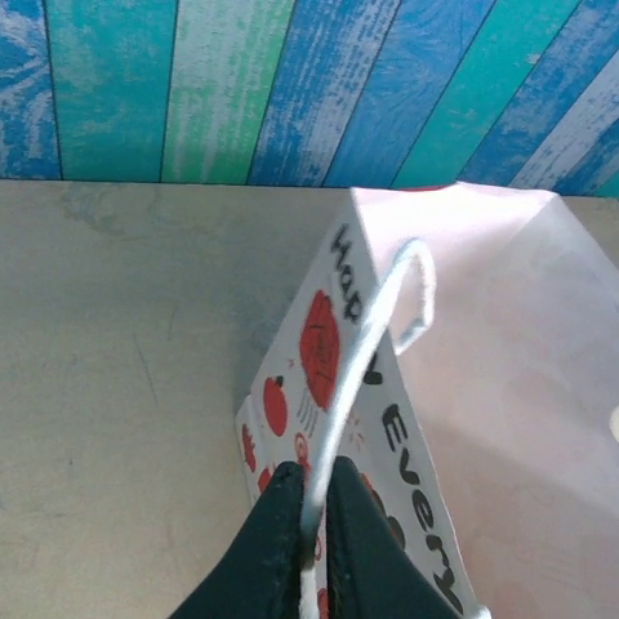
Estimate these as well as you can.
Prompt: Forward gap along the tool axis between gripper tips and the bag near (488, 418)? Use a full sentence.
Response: Moving straight along its axis, the tool tip reaches the level of the bag near (488, 418) after 5.8 in.

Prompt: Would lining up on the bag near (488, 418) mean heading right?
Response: Yes.

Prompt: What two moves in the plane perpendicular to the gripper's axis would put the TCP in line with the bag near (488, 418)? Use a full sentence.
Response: The sideways and vertical offset from the gripper's axis to the bag near (488, 418) is 3.7 in right and 4.1 in down.

